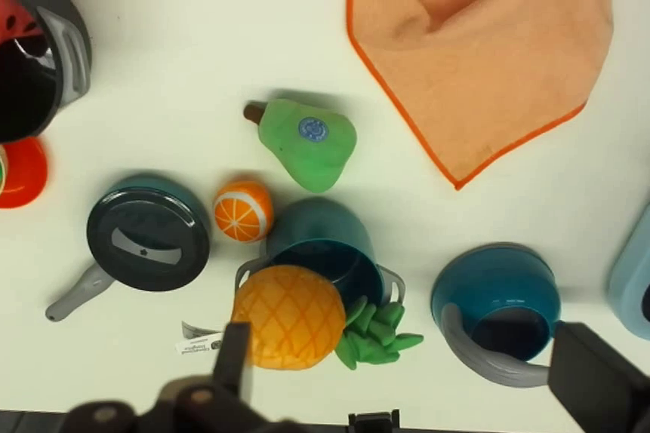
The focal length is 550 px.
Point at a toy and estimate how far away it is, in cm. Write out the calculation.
Position in the image: (306, 133)
Edges: (277, 99), (341, 172)
Size in pixels = √((341 − 277)² + (172 − 99)²) = 97 px
Real size ≈ 7.9 cm
Depth = focal length × real size / size in pixels = 550 × 7.9 / 97 = 44.8 cm
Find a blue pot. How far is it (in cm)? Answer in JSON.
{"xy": [494, 291], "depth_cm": 51.7}
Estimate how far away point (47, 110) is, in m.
0.393
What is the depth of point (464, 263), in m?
0.546
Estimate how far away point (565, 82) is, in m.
0.450
